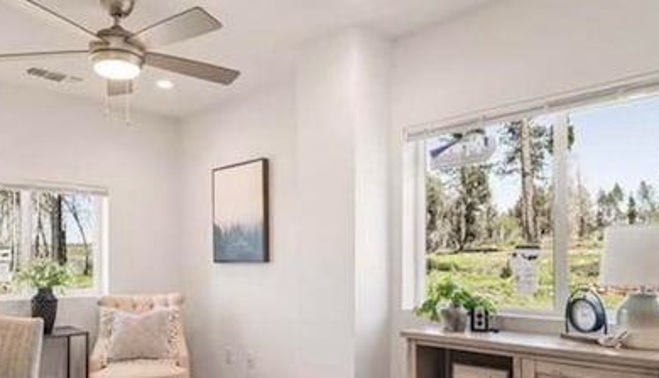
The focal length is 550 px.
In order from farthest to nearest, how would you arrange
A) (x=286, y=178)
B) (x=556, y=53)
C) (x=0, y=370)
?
(x=286, y=178), (x=556, y=53), (x=0, y=370)

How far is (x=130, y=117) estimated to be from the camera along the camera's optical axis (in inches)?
194

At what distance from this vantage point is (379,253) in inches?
137

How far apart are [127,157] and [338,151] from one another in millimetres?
2383

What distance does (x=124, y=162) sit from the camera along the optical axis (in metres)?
4.84

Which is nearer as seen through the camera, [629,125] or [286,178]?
[629,125]

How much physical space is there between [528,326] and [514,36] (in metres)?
1.56

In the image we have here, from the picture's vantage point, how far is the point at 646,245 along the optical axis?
2.38 metres

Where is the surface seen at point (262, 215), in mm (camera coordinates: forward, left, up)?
(4456, 555, -215)

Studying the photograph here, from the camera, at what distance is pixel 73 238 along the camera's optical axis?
4562 mm

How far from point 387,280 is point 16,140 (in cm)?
307

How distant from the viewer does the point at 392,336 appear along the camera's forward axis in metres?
3.50

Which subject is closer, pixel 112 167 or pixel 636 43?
pixel 636 43

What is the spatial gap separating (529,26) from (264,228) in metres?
2.35

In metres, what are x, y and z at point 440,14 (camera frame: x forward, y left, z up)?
(3.38, -0.62, 1.00)

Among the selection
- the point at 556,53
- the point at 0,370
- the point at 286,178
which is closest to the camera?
the point at 0,370

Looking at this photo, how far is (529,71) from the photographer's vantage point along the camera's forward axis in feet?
10.3

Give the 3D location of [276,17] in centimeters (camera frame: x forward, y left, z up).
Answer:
(326, 32, 99)

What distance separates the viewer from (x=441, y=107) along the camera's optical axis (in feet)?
11.3

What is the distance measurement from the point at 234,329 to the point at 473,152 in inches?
99.1

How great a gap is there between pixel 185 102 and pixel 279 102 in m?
0.95

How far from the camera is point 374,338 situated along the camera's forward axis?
11.1 feet

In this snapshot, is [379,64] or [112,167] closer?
[379,64]
